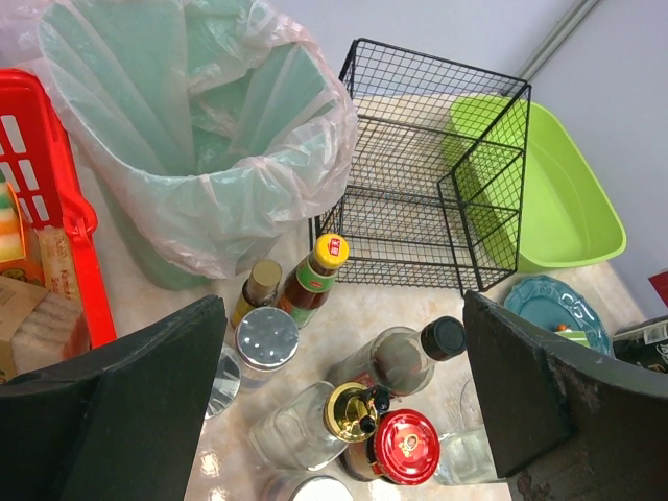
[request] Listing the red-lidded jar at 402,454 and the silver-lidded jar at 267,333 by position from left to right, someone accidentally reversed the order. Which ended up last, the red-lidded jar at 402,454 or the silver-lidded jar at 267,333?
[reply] the silver-lidded jar
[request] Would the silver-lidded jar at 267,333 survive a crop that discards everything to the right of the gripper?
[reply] yes
